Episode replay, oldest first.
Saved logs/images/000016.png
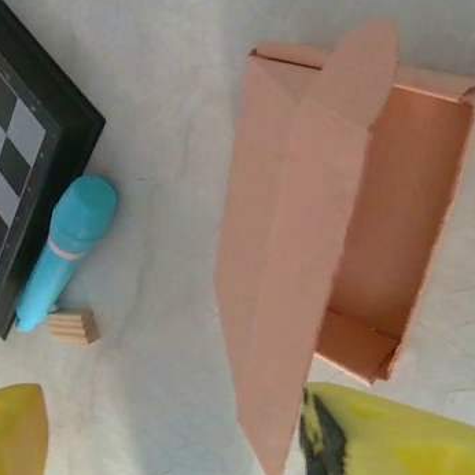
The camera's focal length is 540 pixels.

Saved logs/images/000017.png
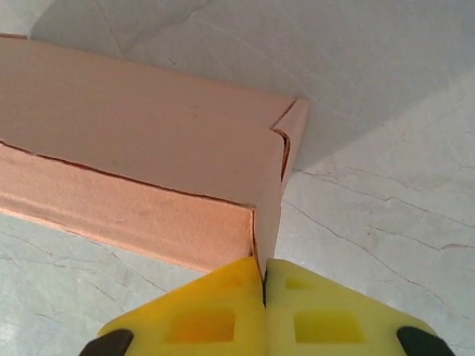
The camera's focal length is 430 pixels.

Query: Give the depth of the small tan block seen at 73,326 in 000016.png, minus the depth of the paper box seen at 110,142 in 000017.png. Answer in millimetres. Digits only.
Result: 396
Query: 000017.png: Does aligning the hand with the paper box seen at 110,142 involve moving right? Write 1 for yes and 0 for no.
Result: 0
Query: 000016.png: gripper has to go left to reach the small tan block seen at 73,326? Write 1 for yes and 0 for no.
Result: 1
